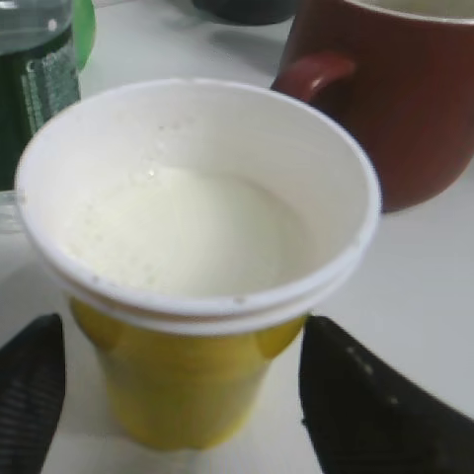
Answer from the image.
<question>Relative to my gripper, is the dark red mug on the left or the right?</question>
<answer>right</answer>
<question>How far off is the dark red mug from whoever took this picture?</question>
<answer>It's roughly 16.9 centimetres from the lens.</answer>
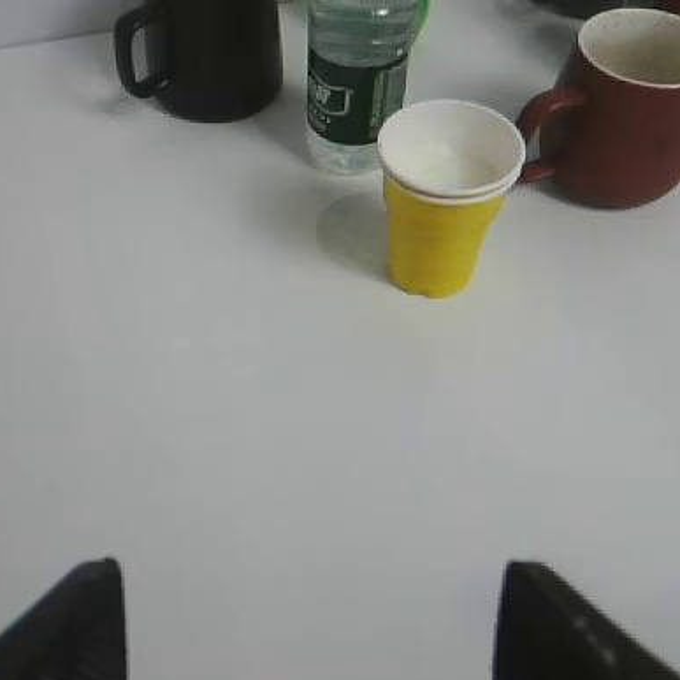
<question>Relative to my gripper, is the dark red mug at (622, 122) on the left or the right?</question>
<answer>right</answer>
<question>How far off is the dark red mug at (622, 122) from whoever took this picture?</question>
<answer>It's roughly 47.1 centimetres from the lens.</answer>
